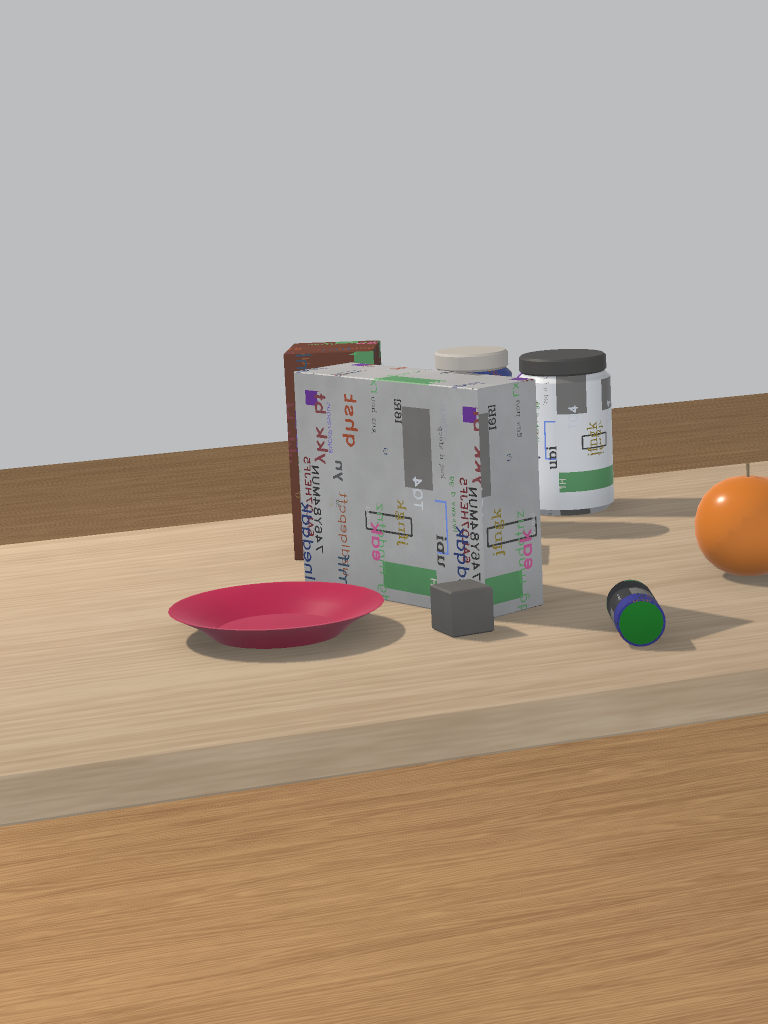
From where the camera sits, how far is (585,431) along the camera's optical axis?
205.7cm

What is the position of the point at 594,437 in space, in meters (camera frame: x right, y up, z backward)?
(0.182, 0.064, -2.063)

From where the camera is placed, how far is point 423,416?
5.633 ft

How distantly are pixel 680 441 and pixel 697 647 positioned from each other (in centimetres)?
468.2

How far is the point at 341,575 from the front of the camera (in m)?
1.812

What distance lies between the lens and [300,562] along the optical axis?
193.1 cm

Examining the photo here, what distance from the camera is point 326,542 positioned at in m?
1.819

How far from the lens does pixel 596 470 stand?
6.787 feet

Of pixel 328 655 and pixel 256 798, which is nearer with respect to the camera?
pixel 328 655

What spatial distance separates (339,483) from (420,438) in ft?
0.329

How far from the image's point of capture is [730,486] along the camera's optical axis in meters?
1.783

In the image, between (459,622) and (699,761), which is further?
(699,761)

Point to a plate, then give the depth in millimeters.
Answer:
[276, 612], 1737 millimeters

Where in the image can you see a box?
(420, 481)

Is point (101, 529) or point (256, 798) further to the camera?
point (101, 529)

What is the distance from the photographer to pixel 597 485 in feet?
6.796

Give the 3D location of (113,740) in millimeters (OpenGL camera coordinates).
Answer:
(-163, -138, -1441)

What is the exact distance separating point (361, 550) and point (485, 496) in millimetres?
141

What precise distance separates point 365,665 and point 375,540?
203 millimetres
